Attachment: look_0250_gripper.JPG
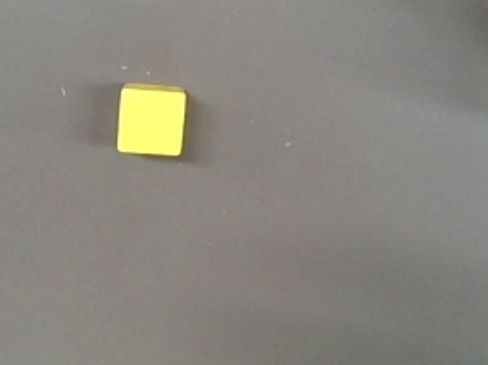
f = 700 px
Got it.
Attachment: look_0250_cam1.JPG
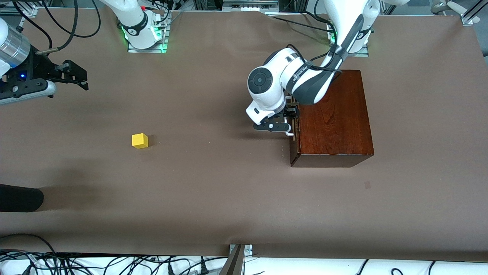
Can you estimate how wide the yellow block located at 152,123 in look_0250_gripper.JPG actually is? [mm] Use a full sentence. The yellow block located at 152,123 in look_0250_gripper.JPG is approximately 51 millimeters in width.
